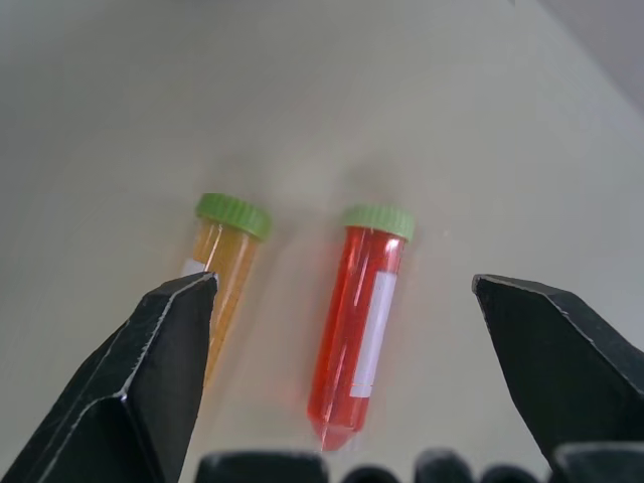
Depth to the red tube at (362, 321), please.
0.186 meters
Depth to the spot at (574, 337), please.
0.067 meters
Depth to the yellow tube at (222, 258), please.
0.178 meters
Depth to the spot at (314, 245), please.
0.206 meters
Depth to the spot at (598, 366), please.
0.062 meters
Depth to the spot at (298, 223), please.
0.206 meters
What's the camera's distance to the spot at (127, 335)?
0.065 meters
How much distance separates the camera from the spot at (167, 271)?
0.192 meters
